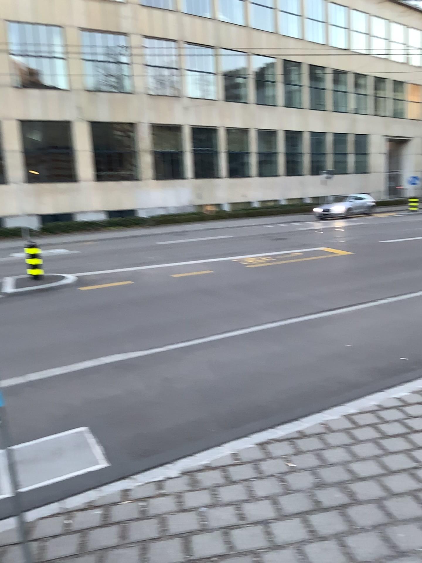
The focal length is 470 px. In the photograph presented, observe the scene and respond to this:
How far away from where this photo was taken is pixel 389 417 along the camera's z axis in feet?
10.7

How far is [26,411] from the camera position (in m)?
3.90

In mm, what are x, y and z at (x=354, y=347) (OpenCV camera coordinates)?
(1488, 746, 4828)

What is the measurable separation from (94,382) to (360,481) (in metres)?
2.72

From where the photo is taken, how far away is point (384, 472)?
2.62 m

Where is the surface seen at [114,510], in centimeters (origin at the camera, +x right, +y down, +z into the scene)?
(-52, 127, 252)

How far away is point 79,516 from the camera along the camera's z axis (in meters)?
2.49

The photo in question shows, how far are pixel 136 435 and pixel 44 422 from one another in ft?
2.78

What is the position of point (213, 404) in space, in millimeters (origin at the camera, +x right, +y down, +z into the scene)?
(25, 1045, 3770)

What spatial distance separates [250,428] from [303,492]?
81 centimetres

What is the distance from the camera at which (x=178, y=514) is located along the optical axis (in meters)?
2.43

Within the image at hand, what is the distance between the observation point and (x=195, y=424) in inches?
136

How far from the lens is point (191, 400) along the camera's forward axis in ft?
12.8

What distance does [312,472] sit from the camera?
2705 mm

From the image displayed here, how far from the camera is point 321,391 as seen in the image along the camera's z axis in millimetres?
3846
